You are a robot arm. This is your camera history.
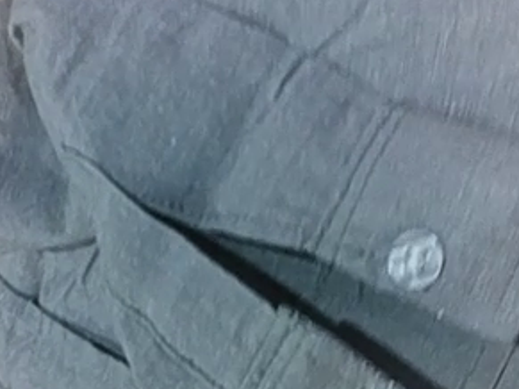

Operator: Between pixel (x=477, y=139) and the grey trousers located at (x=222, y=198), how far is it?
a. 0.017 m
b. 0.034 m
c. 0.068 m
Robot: c
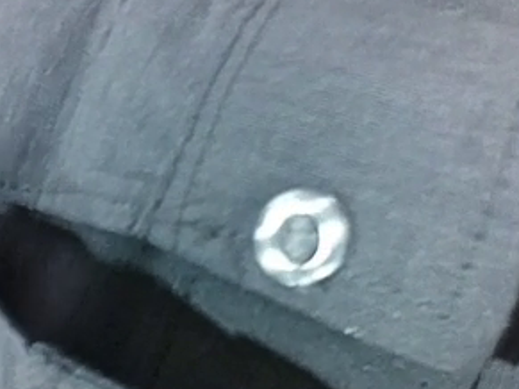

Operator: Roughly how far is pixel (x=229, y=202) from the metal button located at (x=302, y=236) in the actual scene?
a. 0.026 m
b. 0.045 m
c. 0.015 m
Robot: c
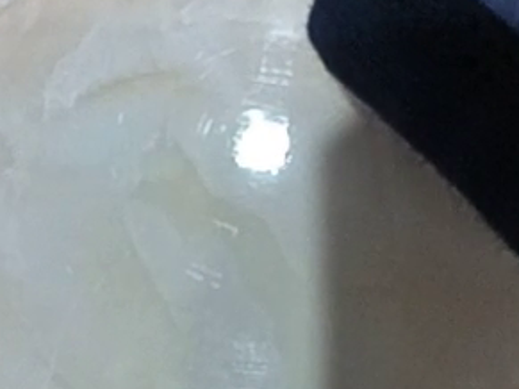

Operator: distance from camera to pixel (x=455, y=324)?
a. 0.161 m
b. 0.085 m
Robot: b
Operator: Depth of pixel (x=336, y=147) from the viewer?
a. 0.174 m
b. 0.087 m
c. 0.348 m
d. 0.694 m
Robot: b
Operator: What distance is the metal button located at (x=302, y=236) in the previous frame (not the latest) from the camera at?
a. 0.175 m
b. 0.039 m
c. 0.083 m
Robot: c
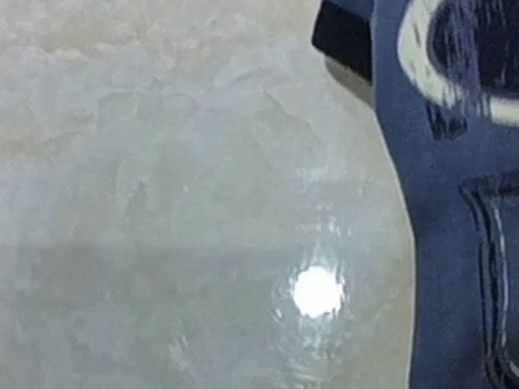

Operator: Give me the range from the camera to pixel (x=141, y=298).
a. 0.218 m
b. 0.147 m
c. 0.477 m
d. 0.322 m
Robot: a
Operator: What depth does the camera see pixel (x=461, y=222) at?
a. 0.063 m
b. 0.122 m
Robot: b
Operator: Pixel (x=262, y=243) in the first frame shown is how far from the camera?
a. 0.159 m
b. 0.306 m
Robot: a
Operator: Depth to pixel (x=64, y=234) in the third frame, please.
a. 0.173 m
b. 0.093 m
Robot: b
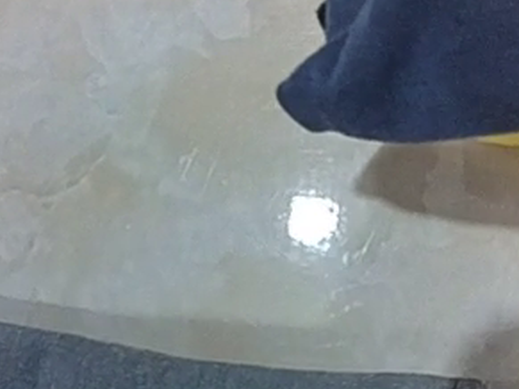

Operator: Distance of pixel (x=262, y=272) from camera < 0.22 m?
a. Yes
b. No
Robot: a
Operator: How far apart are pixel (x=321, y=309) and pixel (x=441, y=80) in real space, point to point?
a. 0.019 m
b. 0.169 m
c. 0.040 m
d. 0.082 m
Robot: d
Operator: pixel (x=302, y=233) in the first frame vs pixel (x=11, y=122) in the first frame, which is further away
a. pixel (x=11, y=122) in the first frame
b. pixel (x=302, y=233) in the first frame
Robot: a
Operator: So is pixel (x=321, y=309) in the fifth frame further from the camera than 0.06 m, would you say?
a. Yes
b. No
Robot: a
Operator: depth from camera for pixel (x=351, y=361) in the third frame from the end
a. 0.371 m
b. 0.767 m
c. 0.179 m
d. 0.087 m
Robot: d
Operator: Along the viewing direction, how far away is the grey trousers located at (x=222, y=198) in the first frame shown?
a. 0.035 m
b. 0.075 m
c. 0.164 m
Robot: c
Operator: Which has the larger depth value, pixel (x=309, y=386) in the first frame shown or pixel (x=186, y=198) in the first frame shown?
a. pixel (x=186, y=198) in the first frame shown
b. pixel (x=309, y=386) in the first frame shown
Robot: a
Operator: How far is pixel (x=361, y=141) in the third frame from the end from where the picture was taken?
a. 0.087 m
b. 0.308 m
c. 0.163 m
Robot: a
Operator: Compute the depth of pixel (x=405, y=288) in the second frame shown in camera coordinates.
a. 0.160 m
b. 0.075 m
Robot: b
